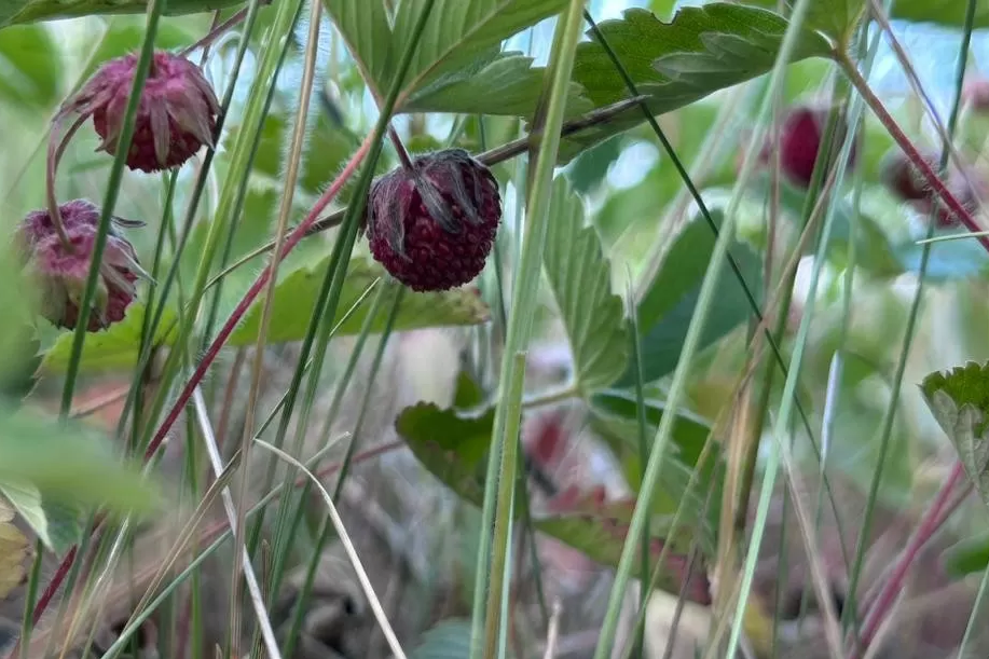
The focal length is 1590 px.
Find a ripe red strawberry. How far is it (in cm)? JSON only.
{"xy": [158, 109], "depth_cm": 14.9}
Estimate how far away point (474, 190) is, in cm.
15.1
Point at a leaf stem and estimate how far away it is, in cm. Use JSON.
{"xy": [926, 168], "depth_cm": 15.5}
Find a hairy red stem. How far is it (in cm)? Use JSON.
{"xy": [251, 299], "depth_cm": 15.9}
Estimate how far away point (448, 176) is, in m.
0.15
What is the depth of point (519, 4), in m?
0.14
